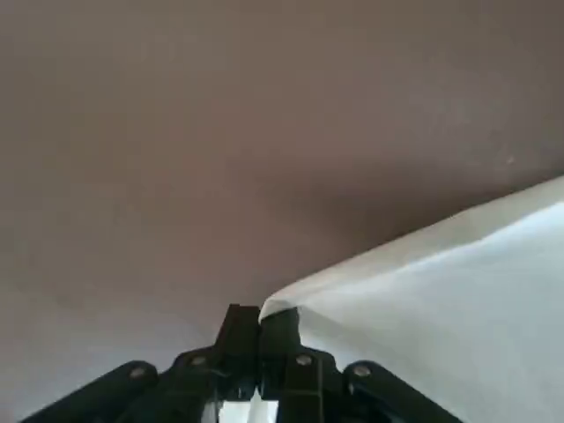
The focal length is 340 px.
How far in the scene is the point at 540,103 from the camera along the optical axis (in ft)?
0.49

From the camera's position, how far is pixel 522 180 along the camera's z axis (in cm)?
15.6

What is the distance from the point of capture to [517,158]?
0.15 meters

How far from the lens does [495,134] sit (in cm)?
15.7

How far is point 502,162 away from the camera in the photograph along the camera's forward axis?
15.8 centimetres

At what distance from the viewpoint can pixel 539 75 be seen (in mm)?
148
